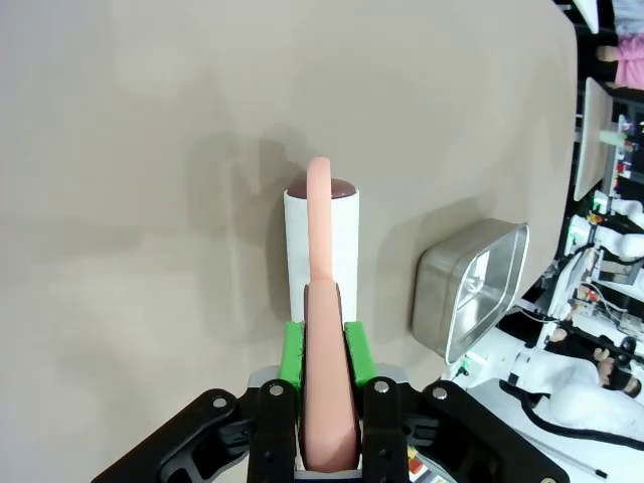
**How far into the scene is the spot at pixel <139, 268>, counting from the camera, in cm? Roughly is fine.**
About 18 centimeters.

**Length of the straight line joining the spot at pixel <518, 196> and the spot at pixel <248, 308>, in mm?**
About 450 millimeters, straight-line.

